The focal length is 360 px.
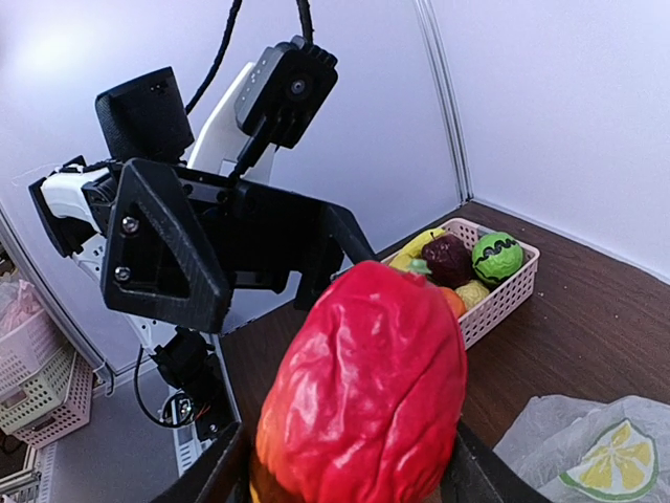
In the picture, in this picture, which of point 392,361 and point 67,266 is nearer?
point 392,361

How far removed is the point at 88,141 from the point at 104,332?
0.409m

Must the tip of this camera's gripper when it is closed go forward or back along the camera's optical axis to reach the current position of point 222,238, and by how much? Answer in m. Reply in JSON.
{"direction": "forward", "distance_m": 0.086}

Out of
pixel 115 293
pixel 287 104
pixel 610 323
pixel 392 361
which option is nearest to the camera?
pixel 392 361

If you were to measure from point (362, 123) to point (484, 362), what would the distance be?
1.787ft

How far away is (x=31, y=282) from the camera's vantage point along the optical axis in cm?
52.7

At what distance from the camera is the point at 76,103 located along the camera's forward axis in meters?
0.484

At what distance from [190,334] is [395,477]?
0.507m

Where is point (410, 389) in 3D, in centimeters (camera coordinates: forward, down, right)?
(7.2, 3.0, 1.5)

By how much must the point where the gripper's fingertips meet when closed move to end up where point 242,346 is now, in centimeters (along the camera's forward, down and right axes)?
(57.4, 13.6, -19.5)

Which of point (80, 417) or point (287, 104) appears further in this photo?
point (80, 417)

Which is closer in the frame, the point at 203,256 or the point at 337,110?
the point at 203,256

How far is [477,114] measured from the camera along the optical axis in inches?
29.49

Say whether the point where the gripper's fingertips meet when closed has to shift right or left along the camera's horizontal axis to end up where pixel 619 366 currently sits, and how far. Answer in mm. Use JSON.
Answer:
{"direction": "right", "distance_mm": 385}

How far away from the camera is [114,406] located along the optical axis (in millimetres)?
596

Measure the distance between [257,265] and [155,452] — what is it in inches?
20.16

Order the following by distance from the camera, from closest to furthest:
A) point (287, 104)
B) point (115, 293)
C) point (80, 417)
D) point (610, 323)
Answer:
1. point (115, 293)
2. point (287, 104)
3. point (610, 323)
4. point (80, 417)

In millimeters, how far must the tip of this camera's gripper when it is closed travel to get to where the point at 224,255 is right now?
121

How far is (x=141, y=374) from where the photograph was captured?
66.1 centimetres

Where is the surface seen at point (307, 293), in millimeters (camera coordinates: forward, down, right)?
(210, 26, -20)

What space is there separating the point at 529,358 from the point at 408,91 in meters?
0.628

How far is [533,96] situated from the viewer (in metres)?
0.582

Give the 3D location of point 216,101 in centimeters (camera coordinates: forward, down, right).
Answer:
(60.4, -28.0, -23.4)

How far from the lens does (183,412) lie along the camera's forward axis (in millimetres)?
548

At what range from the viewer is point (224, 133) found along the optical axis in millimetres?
175

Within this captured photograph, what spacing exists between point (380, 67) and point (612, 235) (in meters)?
0.601

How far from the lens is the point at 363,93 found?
2.373ft
